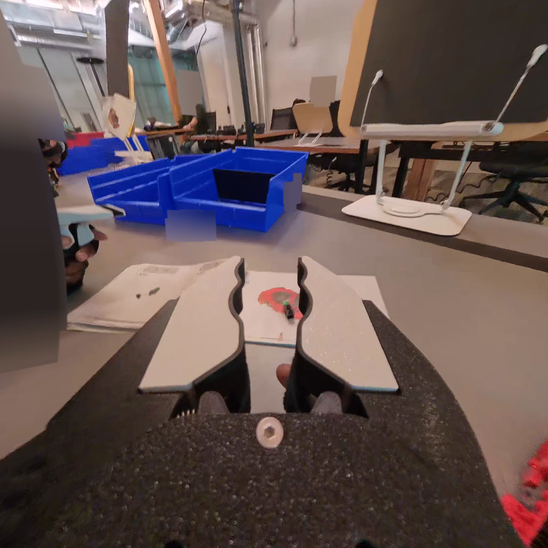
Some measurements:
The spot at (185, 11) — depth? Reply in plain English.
Roughly 159.7in.

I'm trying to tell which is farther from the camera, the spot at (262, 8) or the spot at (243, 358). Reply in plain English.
The spot at (262, 8) is more distant.

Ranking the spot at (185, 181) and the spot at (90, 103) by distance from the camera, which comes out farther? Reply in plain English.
The more distant is the spot at (90, 103).

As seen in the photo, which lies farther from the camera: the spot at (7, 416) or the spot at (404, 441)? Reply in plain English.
It would be the spot at (7, 416).

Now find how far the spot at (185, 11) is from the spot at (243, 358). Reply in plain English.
I get 249.0in.

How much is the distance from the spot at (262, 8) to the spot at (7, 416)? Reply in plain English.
I get 272.0in.

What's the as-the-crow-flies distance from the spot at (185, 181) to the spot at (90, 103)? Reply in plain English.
My estimate is 249.2in.

